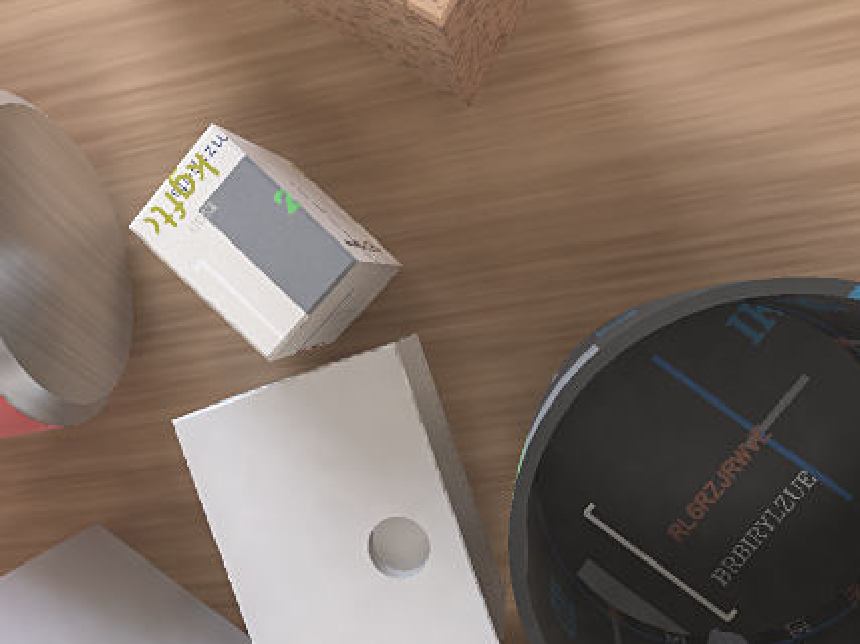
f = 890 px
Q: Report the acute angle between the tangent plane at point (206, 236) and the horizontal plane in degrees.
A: Around 0°
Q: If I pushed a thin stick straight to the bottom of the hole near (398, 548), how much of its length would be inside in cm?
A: Around 0.6 centimetres
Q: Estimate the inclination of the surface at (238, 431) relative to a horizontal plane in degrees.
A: Around 0°
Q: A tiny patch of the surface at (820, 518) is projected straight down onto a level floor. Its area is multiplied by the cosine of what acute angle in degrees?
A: Around 0°
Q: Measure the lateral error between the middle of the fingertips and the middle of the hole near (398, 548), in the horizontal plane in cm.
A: Around 0.4 centimetres
